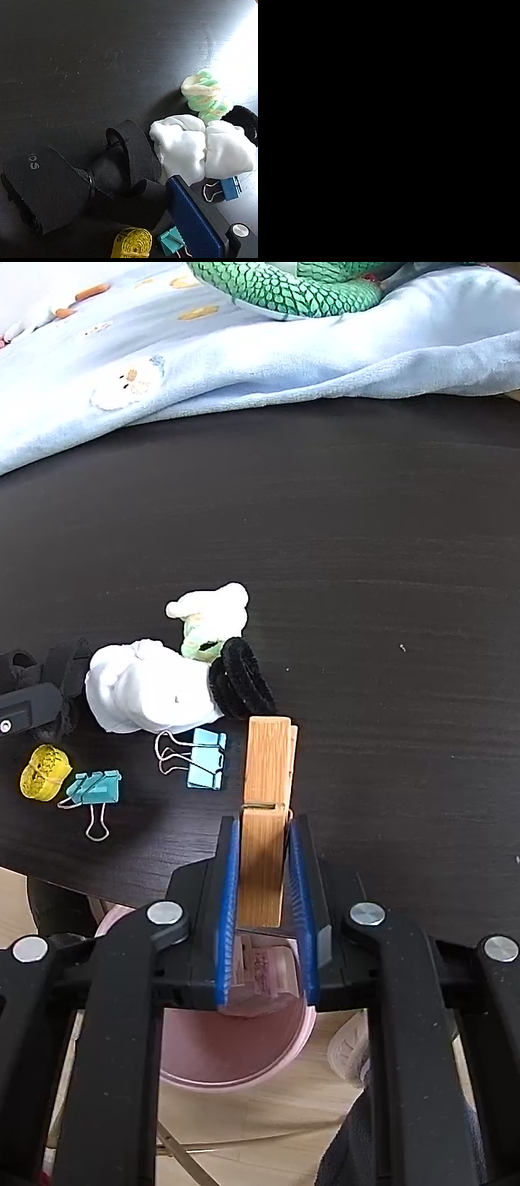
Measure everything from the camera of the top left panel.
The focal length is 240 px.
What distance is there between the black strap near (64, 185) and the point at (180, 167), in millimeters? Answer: I get 66 millimeters.
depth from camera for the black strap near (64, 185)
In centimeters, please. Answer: I'd estimate 10.1 centimeters.
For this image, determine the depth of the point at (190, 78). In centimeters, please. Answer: Maybe 17.0 centimeters.
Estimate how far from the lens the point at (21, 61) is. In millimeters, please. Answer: The camera is 145 millimeters from the point at (21, 61).
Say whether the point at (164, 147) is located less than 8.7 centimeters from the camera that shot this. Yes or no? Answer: no
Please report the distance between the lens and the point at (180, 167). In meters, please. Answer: Close to 0.135 meters.
